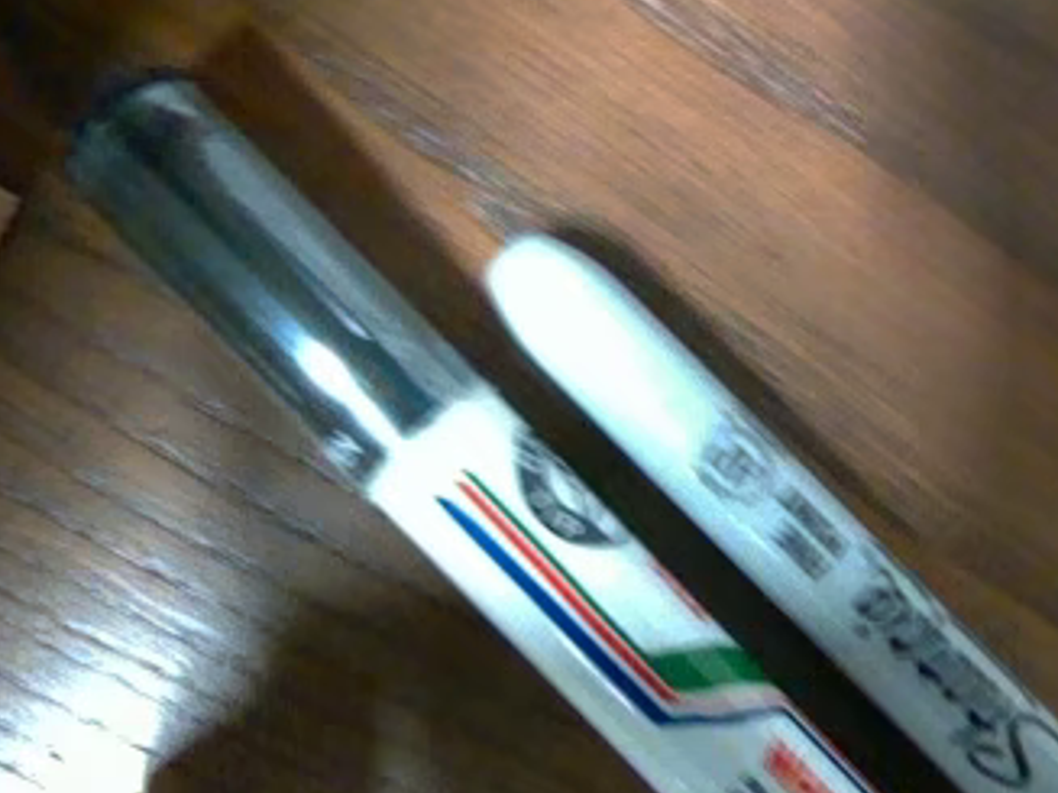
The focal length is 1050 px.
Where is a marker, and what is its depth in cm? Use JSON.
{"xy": [431, 448], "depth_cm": 9.0}
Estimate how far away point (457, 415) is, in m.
0.09
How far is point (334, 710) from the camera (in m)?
0.10
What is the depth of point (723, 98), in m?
0.10
